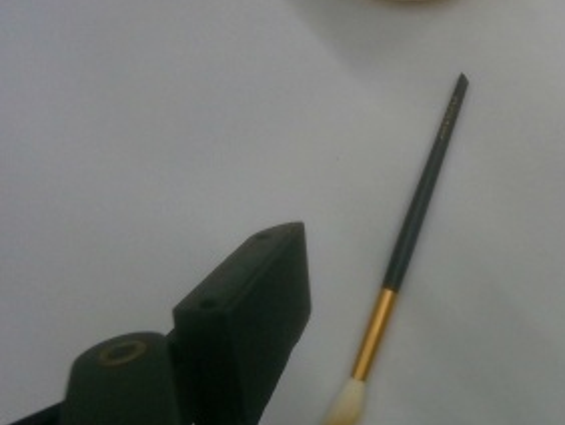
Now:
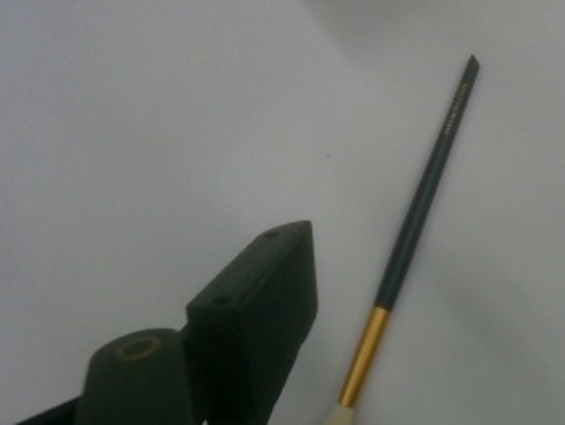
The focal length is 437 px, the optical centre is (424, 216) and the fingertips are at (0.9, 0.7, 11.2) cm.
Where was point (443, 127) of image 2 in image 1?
[438, 135]
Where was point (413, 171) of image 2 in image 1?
[412, 173]
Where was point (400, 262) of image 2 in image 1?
[404, 250]
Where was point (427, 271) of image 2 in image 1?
[429, 261]
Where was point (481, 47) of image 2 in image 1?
[471, 66]
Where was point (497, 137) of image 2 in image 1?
[487, 143]
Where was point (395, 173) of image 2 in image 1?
[396, 175]
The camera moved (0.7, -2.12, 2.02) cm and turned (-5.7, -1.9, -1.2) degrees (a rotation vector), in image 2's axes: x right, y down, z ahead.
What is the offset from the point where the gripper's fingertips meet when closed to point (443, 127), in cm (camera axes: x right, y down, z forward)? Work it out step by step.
Same point in image 1: (438, 135)
Lens distortion: small
With the camera's turn undone = (438, 135) rotated by (5.7, 1.9, 1.2) degrees = (455, 89)
Disparity in y = 89 - 127 = -38 px
Pixels from centre = 89 - 216 = -127 px
Depth = (focal length · move down - pixels from centre · move ahead) / disparity = (437 · (-2.12) - (-127) · 2.02) / (-38) = (-926.44 - (-256.54)) / (-38) = -669.9 / (-38) = 17.6 cm
Right of the camera = (x - centre x) · depth / focal length = (443 - 424) · 17.6 / 437 = 0.8 cm
Down from the camera = (y - centre y) · depth / focal length = (127 - 216) · 17.6 / 437 = -3.6 cm
From the fingertips = (right, down, depth) - fingertips = (0.8, -3.6, 17.6) - (0.9, 0.7, 11.2) = (-0.1, -4.3, 6.4) cm
Between the fingers? no
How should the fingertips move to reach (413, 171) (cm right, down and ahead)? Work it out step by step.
Same point in image 1: (412, 173)
Lens distortion: small
With the camera's turn undone = (412, 173) rotated by (5.7, 1.9, 1.2) degrees = (428, 128)
Disparity in y = 128 - 171 = -43 px
Pixels from centre = 128 - 216 = -88 px
Depth = (focal length · move down - pixels from centre · move ahead) / disparity = (437 · (-2.12) - (-88) · 2.02) / (-43) = (-926.44 - (-177.76)) / (-43) = -748.68 / (-43) = 17.4 cm
Right of the camera = (x - centre x) · depth / focal length = (413 - 424) · 17.4 / 437 = -0.4 cm
Down from the camera = (y - centre y) · depth / focal length = (171 - 216) · 17.4 / 437 = -1.8 cm
From the fingertips = (right, down, depth) - fingertips = (-0.4, -1.8, 17.4) - (0.9, 0.7, 11.2) = (-1.3, -2.5, 6.2) cm
Between the fingers? no
